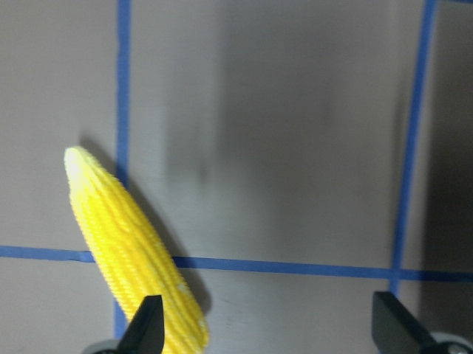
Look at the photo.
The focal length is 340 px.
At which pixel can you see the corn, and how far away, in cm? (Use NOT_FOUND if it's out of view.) [132, 251], 25.6 cm
